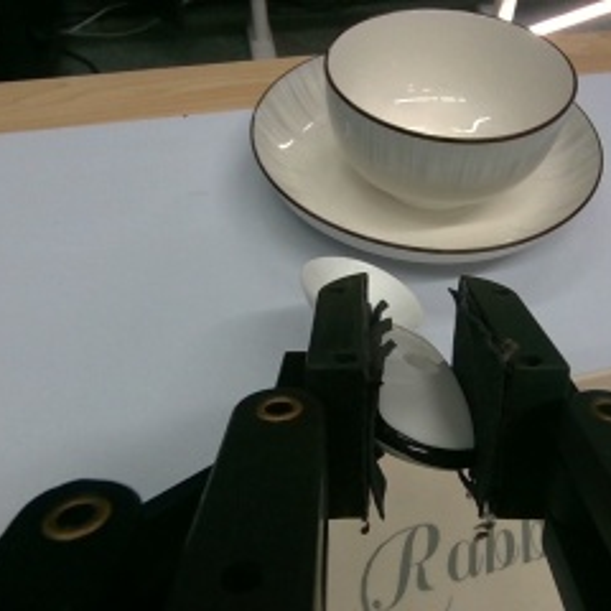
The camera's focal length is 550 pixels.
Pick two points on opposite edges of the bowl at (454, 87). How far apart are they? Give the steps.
Physical size ≈ 10.5 cm
Edge pixels: (329, 109), (566, 109)
Size in pixels = 566 - 329 = 237 px
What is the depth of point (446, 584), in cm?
17.9
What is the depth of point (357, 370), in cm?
7.8
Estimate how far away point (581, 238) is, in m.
0.287
